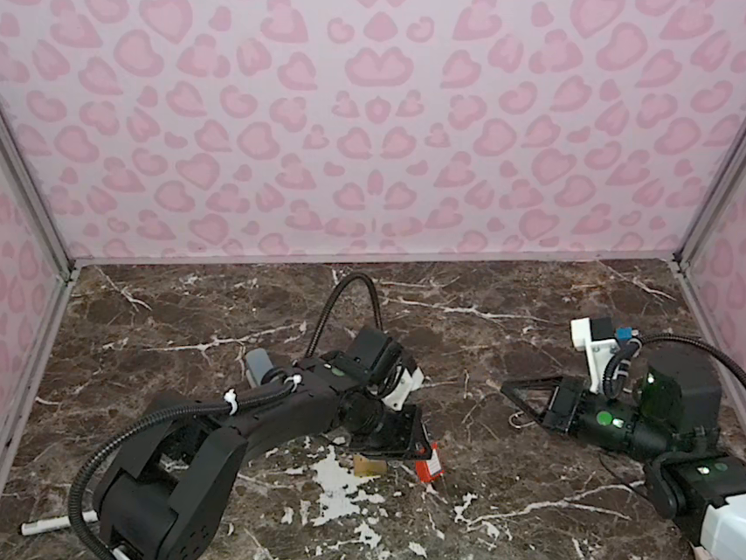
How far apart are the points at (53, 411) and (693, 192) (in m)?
1.143
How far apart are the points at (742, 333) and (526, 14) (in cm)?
65.1
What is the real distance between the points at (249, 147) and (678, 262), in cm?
83.9
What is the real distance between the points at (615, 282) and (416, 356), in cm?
41.3
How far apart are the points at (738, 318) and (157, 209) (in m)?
1.037
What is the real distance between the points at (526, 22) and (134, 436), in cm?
79.9
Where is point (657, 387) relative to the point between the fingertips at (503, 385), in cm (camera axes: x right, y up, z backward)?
11.1, 1.5, 15.3
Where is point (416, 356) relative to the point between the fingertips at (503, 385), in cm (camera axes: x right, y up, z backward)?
-7.1, 1.7, -30.1
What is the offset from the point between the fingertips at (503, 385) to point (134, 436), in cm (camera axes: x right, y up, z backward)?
-34.7, -0.5, 30.2
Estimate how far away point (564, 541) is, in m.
0.890
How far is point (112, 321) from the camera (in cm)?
115.0
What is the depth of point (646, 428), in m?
0.668
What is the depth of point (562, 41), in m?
0.955
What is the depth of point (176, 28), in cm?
93.3
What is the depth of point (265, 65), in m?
0.978
